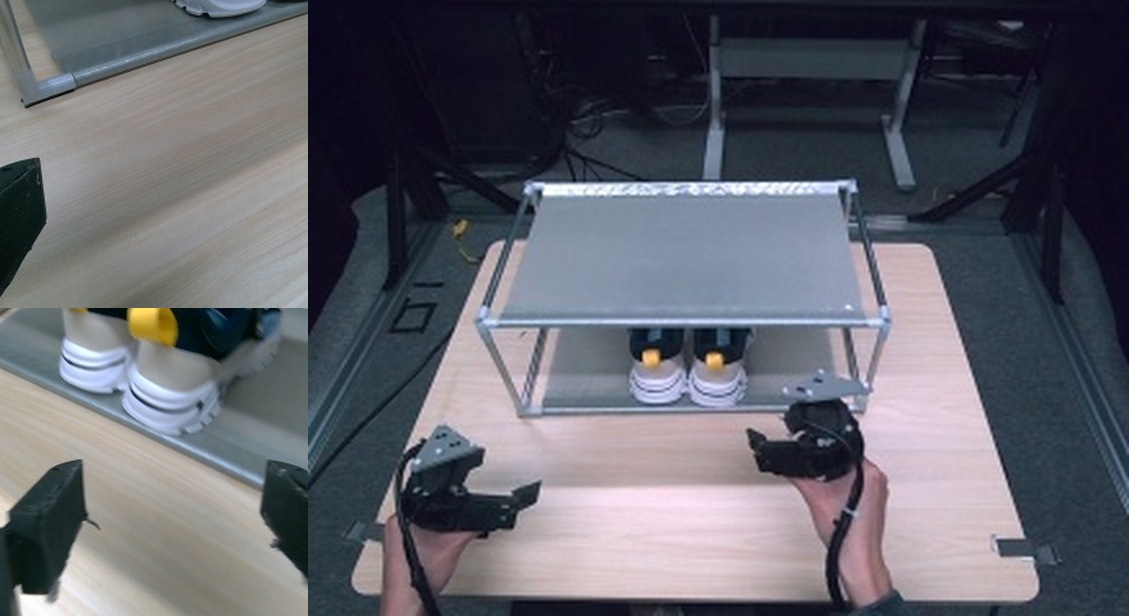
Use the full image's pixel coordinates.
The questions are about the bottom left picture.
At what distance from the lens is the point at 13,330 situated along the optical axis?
33.2 centimetres

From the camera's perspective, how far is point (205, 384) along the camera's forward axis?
8.68 inches

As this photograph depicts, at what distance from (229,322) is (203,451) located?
0.097m

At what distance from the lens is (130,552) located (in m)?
0.199

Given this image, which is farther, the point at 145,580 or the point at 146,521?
the point at 146,521

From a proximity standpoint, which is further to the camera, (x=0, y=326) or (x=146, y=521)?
(x=0, y=326)

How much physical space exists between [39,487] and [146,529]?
0.138 metres

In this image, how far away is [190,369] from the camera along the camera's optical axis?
0.679 feet

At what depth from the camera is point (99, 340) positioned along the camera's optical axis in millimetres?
238

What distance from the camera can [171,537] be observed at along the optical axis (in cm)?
20.4

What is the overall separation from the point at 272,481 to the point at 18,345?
0.328 metres

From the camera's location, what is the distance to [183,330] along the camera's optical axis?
187 mm

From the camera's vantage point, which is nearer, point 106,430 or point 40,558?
point 40,558

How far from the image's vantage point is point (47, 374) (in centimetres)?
28.7

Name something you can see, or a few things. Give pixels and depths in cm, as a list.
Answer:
- shoes (161,379): 21.6 cm

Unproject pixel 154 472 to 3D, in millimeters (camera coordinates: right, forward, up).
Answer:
(0, 231, -9)

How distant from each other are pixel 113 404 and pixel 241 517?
5.87 inches

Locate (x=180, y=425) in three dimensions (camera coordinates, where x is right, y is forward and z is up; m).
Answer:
(0.022, 0.237, 0.031)
